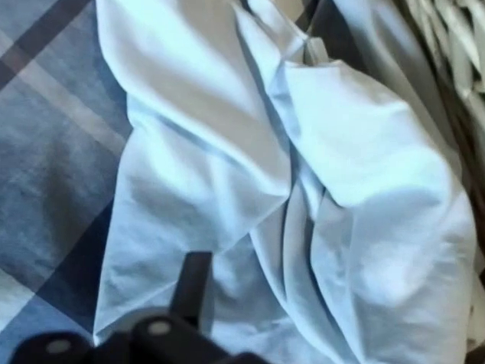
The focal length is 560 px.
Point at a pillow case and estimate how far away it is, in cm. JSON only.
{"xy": [373, 244], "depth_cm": 26.1}
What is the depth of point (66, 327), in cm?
27.6
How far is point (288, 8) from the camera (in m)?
0.264
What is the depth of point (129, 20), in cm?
23.3
